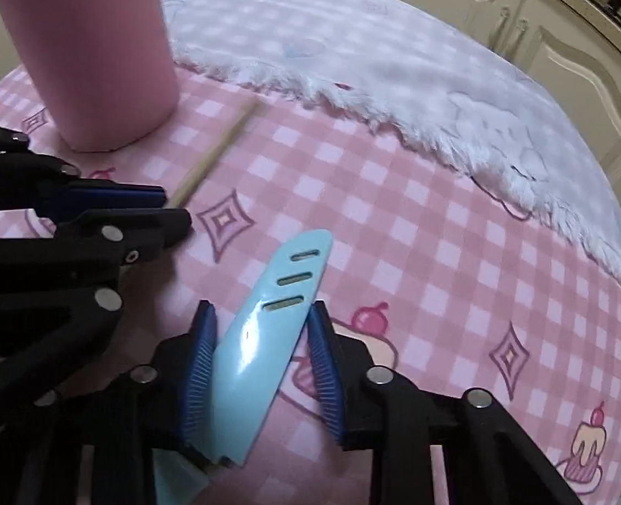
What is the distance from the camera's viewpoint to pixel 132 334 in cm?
11.8

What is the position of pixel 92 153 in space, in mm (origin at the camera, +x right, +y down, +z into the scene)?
(-118, -53, 152)

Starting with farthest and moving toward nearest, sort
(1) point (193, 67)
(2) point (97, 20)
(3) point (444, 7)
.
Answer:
(3) point (444, 7) > (1) point (193, 67) > (2) point (97, 20)

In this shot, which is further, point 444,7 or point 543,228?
point 444,7

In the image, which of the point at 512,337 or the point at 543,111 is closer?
the point at 512,337

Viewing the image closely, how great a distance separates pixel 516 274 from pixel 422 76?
145 millimetres

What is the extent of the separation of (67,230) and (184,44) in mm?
181

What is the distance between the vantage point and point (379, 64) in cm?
20.5

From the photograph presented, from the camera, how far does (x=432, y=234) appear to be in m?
0.154

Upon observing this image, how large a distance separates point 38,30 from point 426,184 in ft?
0.644

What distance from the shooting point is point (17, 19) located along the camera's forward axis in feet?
0.238

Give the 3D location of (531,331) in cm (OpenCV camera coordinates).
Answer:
(11.0, 4.0, 13.9)

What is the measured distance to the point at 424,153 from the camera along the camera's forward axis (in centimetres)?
17.6

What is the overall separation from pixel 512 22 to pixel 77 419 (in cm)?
80.2

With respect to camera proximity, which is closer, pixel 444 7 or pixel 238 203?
pixel 238 203

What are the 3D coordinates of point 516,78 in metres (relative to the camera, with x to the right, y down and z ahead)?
(0.190, -0.145, 0.231)

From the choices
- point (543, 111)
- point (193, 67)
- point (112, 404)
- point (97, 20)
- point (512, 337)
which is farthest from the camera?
point (543, 111)

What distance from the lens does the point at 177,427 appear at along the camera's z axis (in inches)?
2.55

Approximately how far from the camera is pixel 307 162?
6.41 inches

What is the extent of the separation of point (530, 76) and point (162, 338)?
75.5cm

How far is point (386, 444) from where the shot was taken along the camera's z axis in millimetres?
62

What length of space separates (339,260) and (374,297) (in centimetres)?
2.2

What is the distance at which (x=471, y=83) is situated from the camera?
0.695 ft
